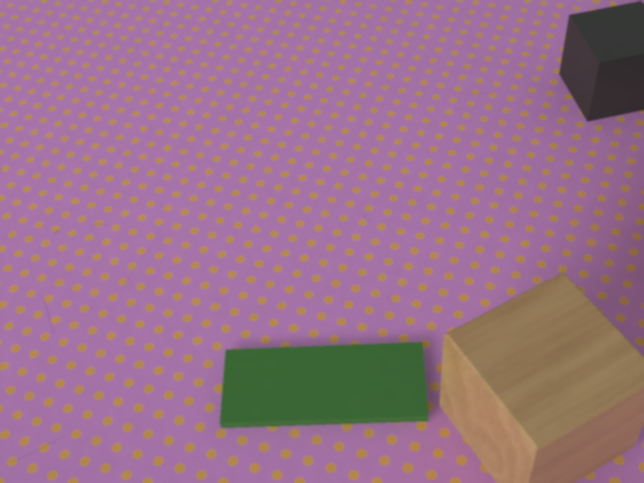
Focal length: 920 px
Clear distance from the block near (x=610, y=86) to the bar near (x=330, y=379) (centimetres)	14cm
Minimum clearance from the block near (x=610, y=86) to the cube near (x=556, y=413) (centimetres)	12cm
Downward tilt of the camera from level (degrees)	50°
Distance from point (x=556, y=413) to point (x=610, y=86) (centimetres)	18cm
